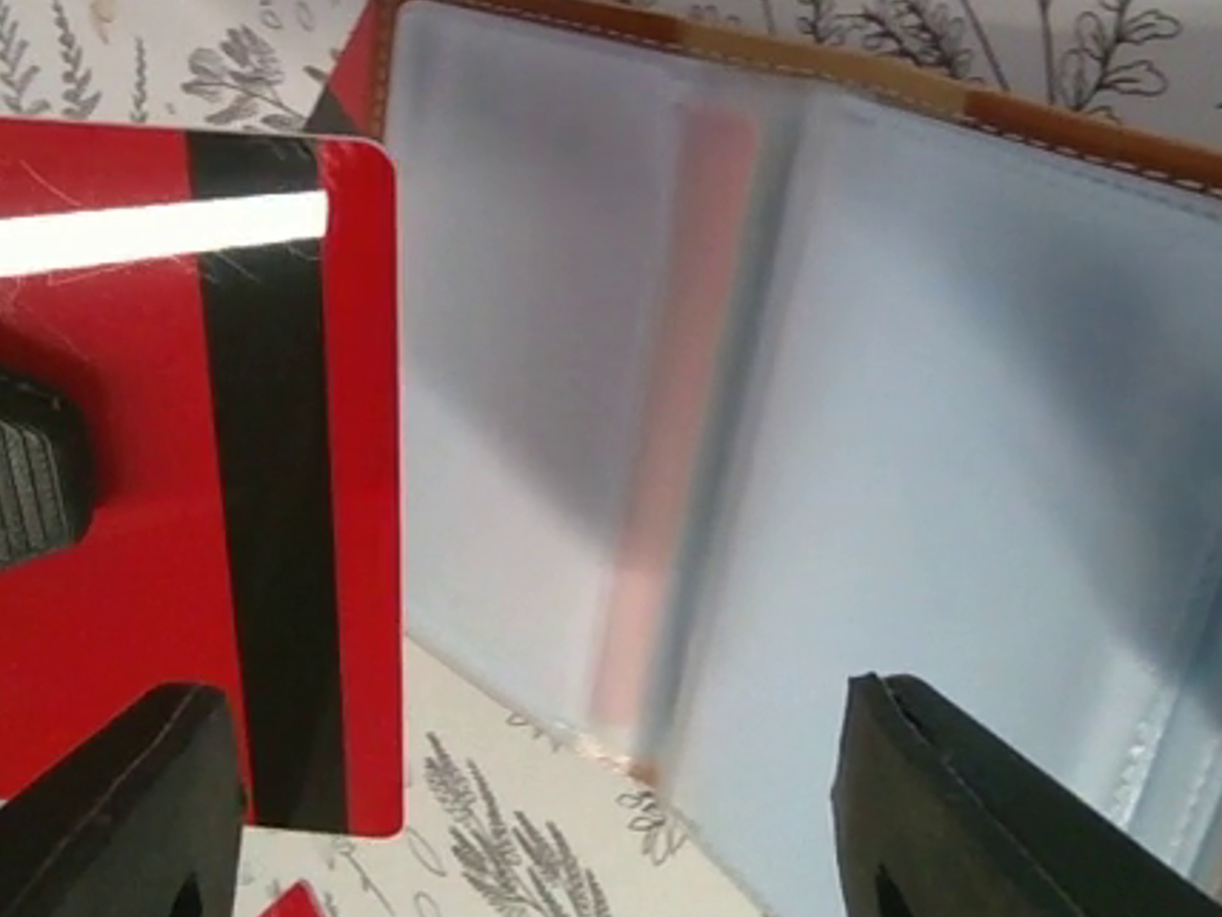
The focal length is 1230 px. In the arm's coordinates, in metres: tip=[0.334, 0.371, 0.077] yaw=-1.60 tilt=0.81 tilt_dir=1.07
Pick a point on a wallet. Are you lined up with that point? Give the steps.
Wallet: at (963, 389)
Going straight down, the gripper lands at: (873, 588)
Error right in the image ≈ 0.009 m
Error up in the image ≈ 0.023 m
Image right, in the arm's axes = (cos(yaw), sin(yaw)) = (cos(-1.60), sin(-1.60)) = (-0.029, -1.000)
Image up, in the arm's axes = (-sin(yaw), cos(yaw)) = (1.000, -0.029)
Move = error right * image right + error up * image up = 0.009 * (-0.029, -1.000) + 0.023 * (1.000, -0.029) = (0.023, -0.010) m
Goal = tip + move = (0.334, 0.371) + (0.023, -0.010) = (0.357, 0.361) m
Length of the move = sqrt(0.023^2 + (-0.010)^2) = 0.025 m
Lined up (within 0.02 m)? 0.025 >= 0.02, so no
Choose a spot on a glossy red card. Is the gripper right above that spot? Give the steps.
Glossy red card: at (155, 267)
Going straight down, the gripper lands at: (873, 588)
Error right in the image ≈ -0.037 m
Error up in the image ≈ 0.037 m
Image right, in the arm's axes = (cos(yaw), sin(yaw)) = (cos(-1.60), sin(-1.60)) = (-0.029, -1.000)
Image up, in the arm's axes = (-sin(yaw), cos(yaw)) = (1.000, -0.029)
Move = error right * image right + error up * image up = -0.037 * (-0.029, -1.000) + 0.037 * (1.000, -0.029) = (0.038, 0.036) m
Goal = tip + move = (0.334, 0.371) + (0.038, 0.036) = (0.372, 0.407) m
Length of the move = sqrt(0.038^2 + 0.036^2) = 0.052 m
Lined up (within 0.02 m)? 0.052 >= 0.02, so no
